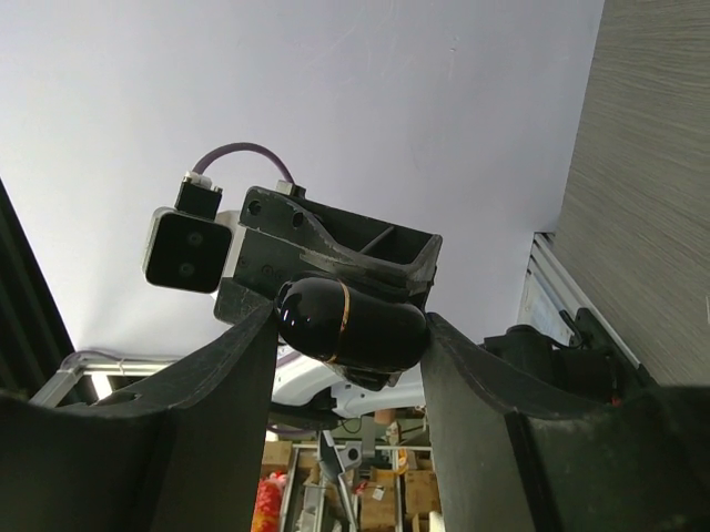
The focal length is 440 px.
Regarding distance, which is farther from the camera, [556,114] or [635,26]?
[556,114]

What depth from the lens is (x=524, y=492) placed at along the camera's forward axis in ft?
0.204

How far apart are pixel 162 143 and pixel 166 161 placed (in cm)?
2.9

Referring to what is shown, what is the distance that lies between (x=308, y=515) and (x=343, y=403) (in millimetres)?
3985

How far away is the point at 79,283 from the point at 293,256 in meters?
0.783

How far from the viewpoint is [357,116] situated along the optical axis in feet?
2.193

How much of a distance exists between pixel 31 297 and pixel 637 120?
8.703 feet

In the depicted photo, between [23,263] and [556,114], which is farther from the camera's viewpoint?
[23,263]

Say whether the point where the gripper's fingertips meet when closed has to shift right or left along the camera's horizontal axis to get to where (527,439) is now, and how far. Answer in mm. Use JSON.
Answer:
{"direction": "right", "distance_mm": 25}

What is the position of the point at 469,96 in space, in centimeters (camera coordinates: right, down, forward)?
(17.0, -25.4, 65.0)

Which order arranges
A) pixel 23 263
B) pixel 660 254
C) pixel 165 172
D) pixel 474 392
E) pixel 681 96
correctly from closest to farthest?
pixel 474 392 → pixel 681 96 → pixel 660 254 → pixel 165 172 → pixel 23 263

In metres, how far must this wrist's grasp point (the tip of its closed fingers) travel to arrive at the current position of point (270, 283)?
0.087

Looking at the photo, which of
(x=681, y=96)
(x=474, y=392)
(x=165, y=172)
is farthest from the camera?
(x=165, y=172)

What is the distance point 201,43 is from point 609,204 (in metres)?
0.591

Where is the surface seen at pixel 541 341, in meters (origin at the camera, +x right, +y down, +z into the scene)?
(0.205, 0.085, 0.480)

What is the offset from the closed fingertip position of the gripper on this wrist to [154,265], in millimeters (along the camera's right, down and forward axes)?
(-105, -18, 82)

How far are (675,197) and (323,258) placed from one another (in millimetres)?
394

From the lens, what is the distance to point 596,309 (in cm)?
54.5

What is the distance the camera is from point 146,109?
0.667 metres

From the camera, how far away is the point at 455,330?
0.389 ft

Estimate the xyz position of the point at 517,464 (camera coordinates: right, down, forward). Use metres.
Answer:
(0.022, 0.028, 0.060)

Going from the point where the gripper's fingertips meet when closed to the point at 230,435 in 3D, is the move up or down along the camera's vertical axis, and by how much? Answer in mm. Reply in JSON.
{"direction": "down", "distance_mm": 18}

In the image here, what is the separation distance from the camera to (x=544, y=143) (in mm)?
679

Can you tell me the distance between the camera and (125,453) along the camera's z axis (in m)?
0.051

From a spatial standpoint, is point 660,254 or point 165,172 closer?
point 660,254

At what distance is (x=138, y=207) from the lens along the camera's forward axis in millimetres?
747

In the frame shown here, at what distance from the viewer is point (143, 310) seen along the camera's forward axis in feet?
2.794
